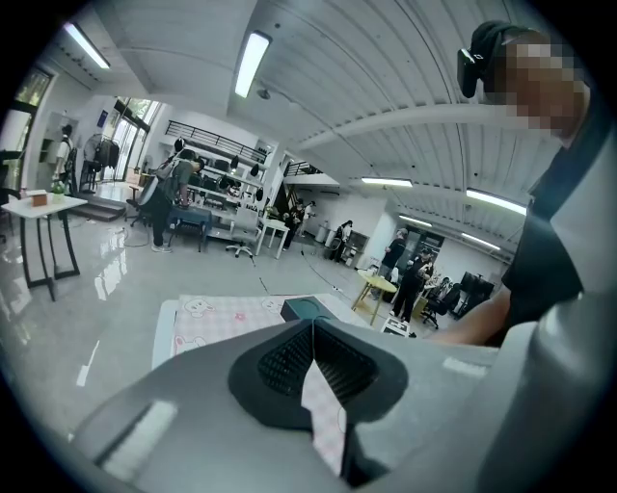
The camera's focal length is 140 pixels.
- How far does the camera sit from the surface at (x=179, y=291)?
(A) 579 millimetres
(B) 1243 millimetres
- (B)
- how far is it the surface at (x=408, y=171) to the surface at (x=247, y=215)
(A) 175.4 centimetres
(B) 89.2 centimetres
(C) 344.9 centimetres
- (C)
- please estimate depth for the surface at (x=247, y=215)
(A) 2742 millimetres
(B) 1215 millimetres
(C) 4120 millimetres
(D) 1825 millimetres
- (A)
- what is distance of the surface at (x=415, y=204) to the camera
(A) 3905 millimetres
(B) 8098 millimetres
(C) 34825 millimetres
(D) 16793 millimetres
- (A)
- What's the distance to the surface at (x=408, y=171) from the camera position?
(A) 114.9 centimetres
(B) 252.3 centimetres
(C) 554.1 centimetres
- (B)
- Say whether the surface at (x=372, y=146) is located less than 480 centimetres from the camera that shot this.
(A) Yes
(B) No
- (A)
